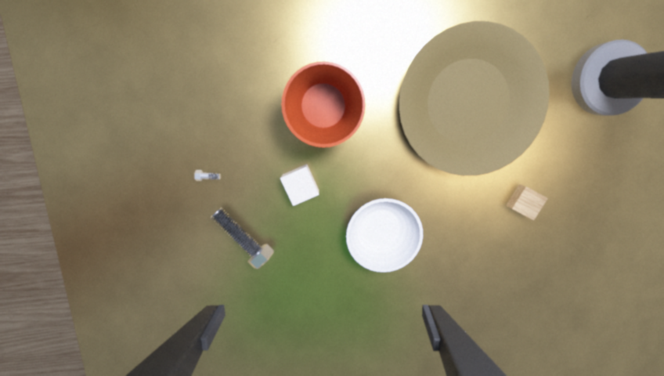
the bowl at pixel (384,235) camera distance (centimetres) = 51
estimated depth of the surface at (52,356) (centimetres) = 143
the block at pixel (300,185) camera range (centimetres) = 47
